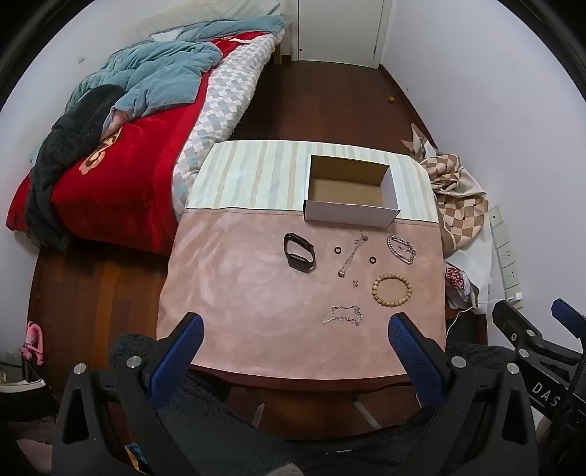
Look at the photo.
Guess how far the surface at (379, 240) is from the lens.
16.9 inches
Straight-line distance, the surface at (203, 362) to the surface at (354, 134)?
52.9 inches
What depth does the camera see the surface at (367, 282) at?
15.5 inches
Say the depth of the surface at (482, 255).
26.7 inches
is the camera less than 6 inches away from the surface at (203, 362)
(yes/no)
no
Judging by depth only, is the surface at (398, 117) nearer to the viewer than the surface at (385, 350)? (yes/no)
no
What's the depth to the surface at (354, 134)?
47.2 inches
